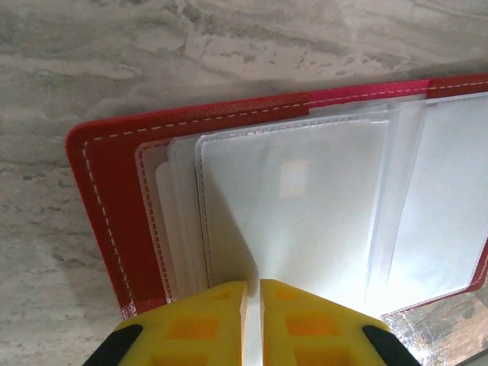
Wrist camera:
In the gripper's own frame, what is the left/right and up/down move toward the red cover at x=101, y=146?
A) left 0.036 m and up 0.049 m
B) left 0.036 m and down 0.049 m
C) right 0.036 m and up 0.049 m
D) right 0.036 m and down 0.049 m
A
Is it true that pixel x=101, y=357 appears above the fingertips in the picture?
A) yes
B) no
B
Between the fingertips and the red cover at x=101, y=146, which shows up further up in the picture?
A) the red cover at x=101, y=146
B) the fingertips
A
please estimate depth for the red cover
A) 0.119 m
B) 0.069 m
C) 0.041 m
B
